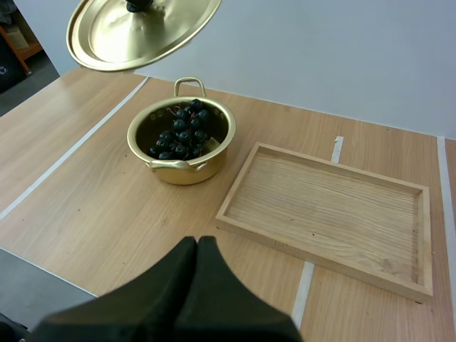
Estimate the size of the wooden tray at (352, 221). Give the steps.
Real span ~ 25.9 cm
Opposite edges: (238, 176), (430, 247)
Span in pixels = sqrt((430 - 238)**2 + (247 - 176)**2) = 205 px
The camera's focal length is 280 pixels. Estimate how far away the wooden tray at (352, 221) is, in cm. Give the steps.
Depth = focal length * real span / span in pixels = 280 * 25.9 / 205 = 35.4 cm
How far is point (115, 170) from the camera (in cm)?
46.6
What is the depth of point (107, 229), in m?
0.392
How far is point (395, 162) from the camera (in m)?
0.451
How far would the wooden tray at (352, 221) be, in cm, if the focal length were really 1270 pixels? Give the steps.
Depth = focal length * real span / span in pixels = 1270 * 25.9 / 205 = 160.5 cm
